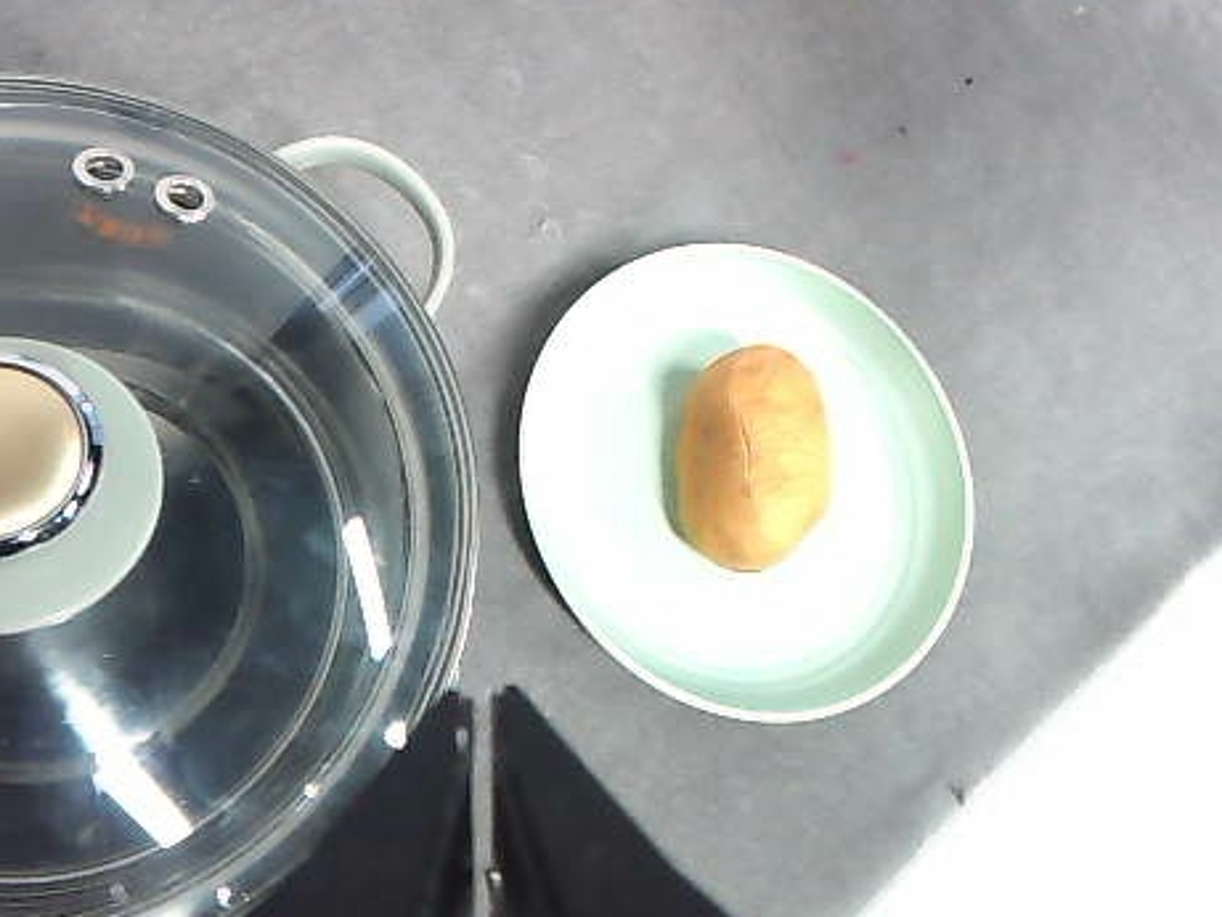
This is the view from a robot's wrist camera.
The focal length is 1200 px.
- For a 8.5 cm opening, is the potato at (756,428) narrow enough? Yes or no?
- yes
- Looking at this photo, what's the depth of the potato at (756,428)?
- 47.2 cm from the camera.
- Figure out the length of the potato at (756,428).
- Roughly 9.0 cm at its longest.
